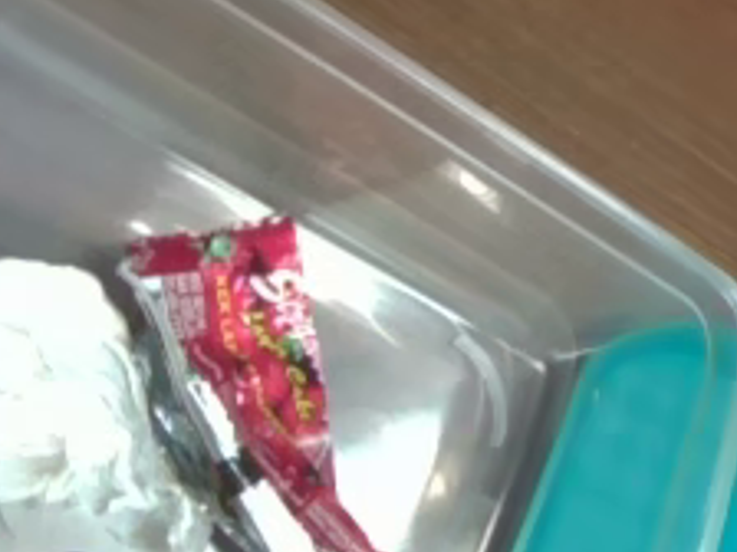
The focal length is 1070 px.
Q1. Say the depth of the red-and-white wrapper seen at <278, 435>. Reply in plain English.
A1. About 30.1cm.

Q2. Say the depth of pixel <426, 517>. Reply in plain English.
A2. About 34.5cm.

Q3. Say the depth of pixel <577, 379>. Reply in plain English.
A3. About 36.0cm.

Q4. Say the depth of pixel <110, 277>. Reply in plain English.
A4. About 32.6cm.

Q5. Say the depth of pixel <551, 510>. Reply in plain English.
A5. About 34.5cm.

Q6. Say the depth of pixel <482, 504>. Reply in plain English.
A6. About 35.1cm.

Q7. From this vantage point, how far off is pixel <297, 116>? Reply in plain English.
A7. The camera is 30.3cm from pixel <297, 116>.

